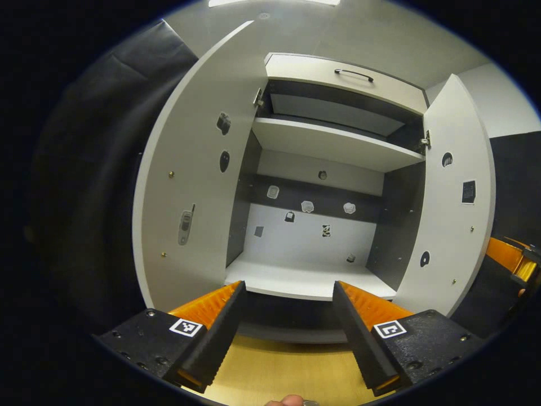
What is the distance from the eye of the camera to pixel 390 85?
0.32 meters

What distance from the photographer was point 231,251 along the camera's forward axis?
484mm

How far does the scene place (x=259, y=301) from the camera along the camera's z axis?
1.786 ft

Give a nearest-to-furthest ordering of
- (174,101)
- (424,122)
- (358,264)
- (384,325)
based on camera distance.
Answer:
(384,325) → (174,101) → (424,122) → (358,264)

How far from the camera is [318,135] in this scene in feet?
1.33

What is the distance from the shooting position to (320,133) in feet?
1.30

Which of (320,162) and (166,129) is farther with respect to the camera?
(320,162)

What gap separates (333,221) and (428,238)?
0.35 meters

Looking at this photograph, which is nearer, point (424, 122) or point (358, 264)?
point (424, 122)

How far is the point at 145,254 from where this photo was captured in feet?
0.43

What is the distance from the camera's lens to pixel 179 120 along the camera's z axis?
0.477ft

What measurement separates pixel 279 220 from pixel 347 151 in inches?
13.62

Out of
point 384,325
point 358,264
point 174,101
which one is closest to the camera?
point 384,325

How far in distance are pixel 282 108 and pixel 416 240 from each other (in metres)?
0.63

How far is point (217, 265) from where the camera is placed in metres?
0.33

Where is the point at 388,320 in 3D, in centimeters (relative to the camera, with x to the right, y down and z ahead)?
(6.6, 7.9, 6.7)

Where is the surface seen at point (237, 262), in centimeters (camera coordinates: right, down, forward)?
(-10.2, 20.0, 50.8)

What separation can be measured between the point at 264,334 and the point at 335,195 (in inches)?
21.84

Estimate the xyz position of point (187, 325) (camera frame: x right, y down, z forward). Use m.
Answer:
(-0.046, 0.071, 0.066)

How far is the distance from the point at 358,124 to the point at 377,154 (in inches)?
8.30

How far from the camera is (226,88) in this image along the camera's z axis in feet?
0.68

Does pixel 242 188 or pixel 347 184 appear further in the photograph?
pixel 347 184

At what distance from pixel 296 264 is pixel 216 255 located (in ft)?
1.07
